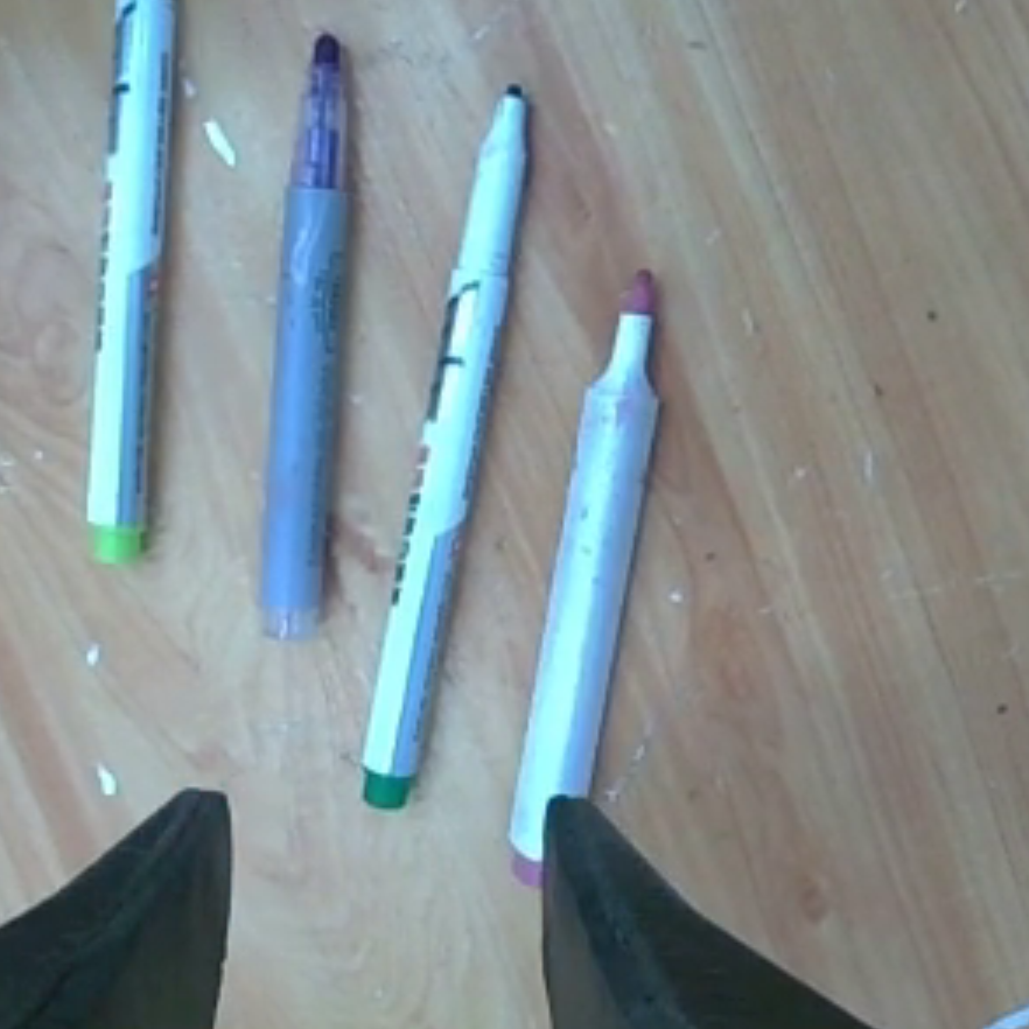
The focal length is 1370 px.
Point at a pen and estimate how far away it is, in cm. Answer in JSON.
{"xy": [446, 470], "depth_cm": 24.1}
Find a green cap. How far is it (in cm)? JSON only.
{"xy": [120, 547], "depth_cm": 25.6}
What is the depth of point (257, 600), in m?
0.263
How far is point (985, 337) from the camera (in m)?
0.230
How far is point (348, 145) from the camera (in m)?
0.239
